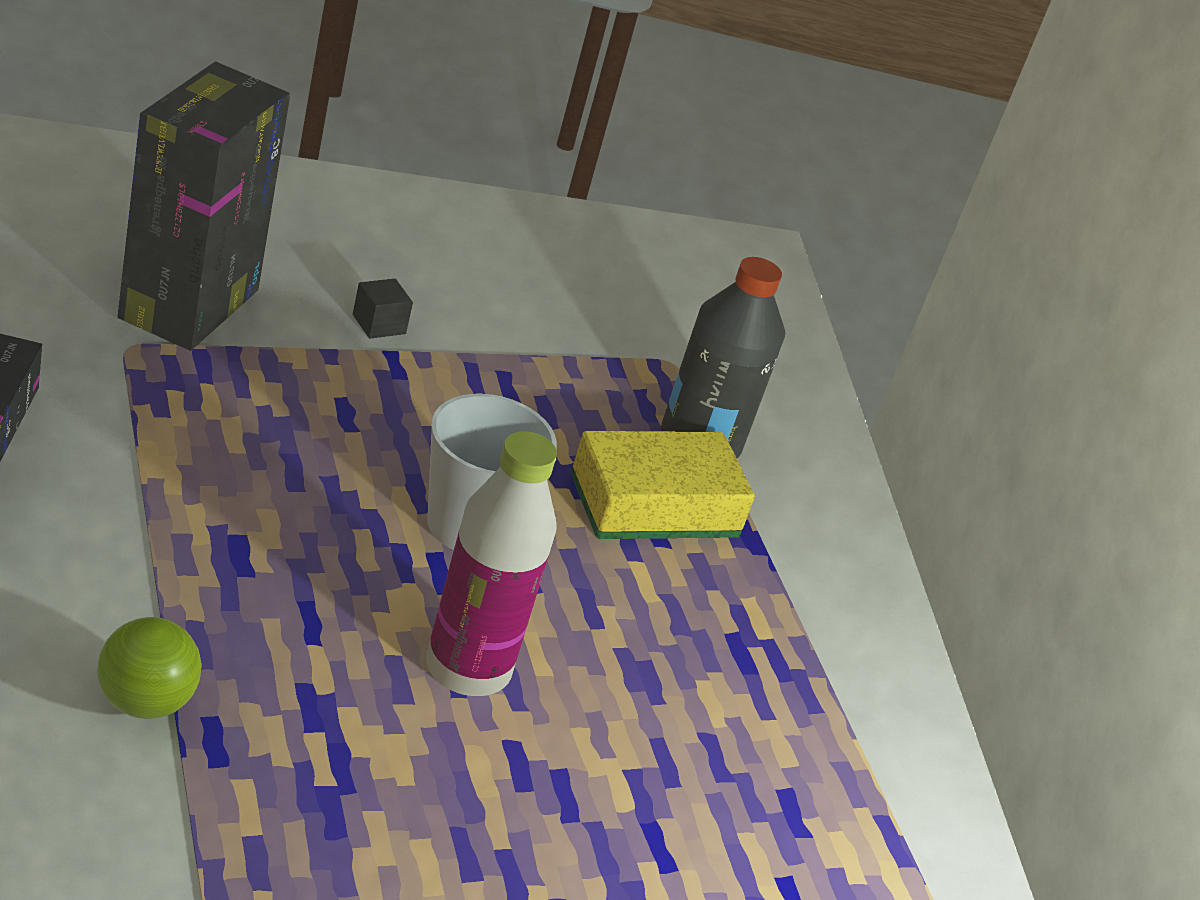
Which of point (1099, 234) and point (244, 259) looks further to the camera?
point (1099, 234)

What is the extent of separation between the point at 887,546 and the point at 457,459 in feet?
1.142

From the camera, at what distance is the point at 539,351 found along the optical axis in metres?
1.469

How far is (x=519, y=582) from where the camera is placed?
3.662 feet

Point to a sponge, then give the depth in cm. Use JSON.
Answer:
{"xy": [661, 485], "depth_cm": 131.0}

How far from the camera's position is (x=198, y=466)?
127.1 centimetres

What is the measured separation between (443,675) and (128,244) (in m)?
0.395

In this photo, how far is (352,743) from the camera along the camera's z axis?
3.669 ft

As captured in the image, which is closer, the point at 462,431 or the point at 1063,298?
the point at 462,431

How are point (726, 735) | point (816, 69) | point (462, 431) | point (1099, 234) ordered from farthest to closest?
1. point (816, 69)
2. point (1099, 234)
3. point (462, 431)
4. point (726, 735)

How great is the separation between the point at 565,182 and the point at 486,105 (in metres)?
0.234

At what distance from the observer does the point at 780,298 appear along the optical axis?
1.612 meters

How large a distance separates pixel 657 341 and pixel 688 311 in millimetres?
58

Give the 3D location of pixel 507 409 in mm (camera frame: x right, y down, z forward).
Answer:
(-61, -27, 1276)

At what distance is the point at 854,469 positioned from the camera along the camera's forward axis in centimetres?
145.0

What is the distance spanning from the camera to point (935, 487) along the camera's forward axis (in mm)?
1716

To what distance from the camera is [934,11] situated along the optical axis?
356.5 centimetres

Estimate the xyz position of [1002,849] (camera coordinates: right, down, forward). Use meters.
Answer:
(0.245, 0.244, 1.182)

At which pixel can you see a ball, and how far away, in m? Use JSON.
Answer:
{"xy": [149, 668], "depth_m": 1.059}
